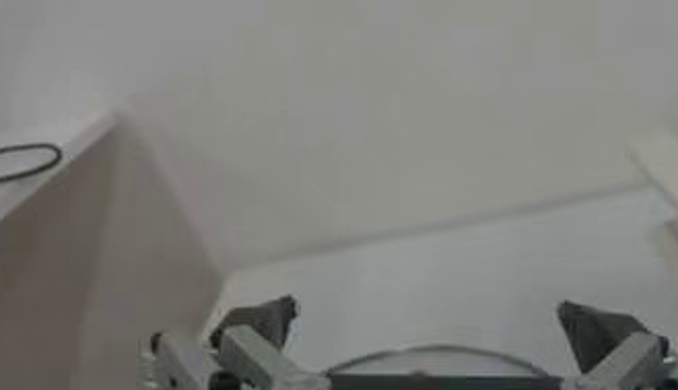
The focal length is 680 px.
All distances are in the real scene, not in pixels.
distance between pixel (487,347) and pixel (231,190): 0.32 m
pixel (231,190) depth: 0.72 m
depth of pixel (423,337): 0.56 m
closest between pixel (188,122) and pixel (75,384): pixel (188,122)
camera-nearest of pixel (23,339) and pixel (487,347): pixel (487,347)
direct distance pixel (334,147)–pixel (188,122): 0.15 m
